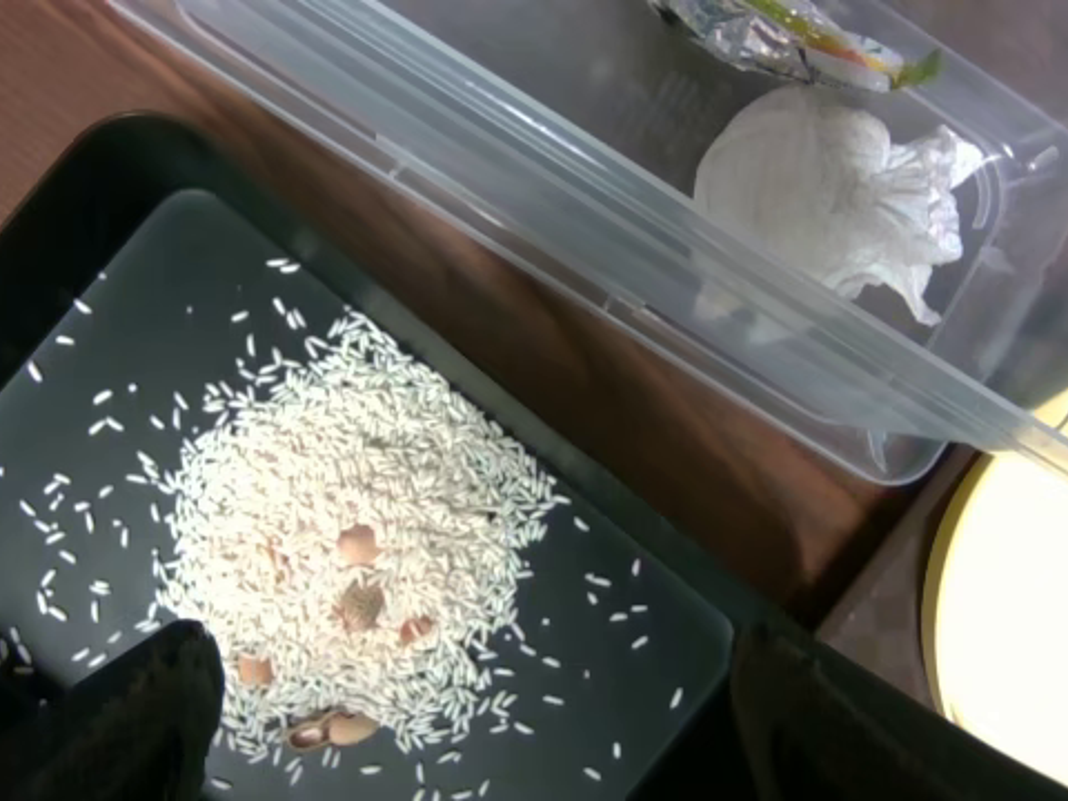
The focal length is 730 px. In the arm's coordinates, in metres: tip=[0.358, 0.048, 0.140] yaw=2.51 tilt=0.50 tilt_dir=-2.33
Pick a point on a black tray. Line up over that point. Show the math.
Black tray: pixel (145, 212)
Where the gripper would land: (436, 520)
Offset right in the picture: about -0.097 m
Offset up in the picture: about 0.101 m
Picture right, in the arm's axes = (cos(yaw), sin(yaw)) = (cos(2.51), sin(2.51)) = (-0.807, 0.590)
Picture up, in the arm's axes = (-sin(yaw), cos(yaw)) = (-0.590, -0.807)
Move = offset right * picture right + offset up * picture up = -0.097 * (-0.807, 0.590) + 0.101 * (-0.590, -0.807) = (0.019, -0.139) m
Target = tip + move = (0.358, 0.048) + (0.019, -0.139) = (0.377, -0.091) m
Length of the move = sqrt(0.019^2 + (-0.139)^2) = 0.140 m
Lined up already (within 0.02 m)? 0.140 >= 0.02, so no
